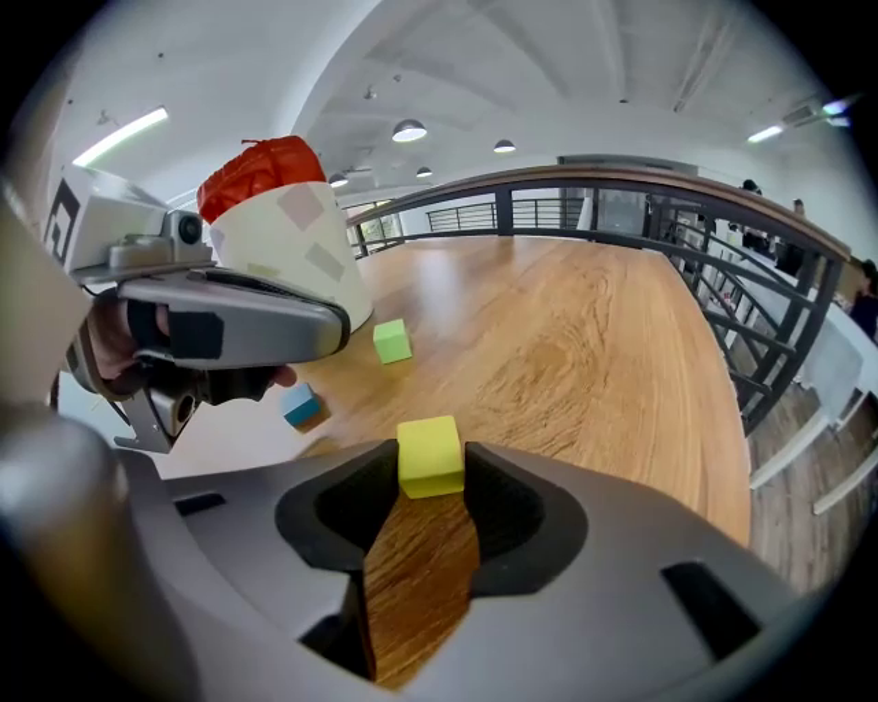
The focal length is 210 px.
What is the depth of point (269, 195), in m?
0.151
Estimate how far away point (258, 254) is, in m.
0.172
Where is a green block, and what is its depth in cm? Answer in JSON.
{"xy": [391, 340], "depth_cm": 18.8}
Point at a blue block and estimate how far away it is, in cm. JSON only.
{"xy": [299, 403], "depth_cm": 15.9}
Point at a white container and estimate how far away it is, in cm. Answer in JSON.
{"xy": [288, 235], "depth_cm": 18.3}
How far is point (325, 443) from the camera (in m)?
0.139
